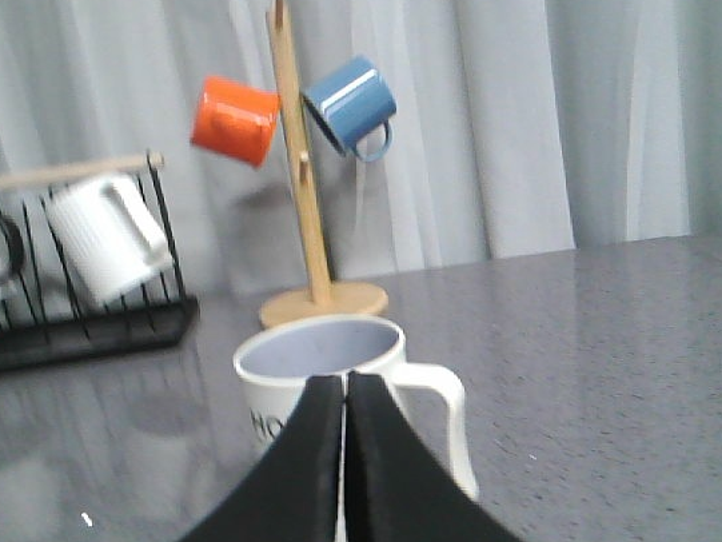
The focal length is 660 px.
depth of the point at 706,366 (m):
0.457
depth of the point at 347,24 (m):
0.704
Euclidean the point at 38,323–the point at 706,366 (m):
0.676
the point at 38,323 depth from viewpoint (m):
0.754
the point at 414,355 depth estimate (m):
0.542
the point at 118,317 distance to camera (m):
0.742
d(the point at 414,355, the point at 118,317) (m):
0.378
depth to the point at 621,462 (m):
0.363
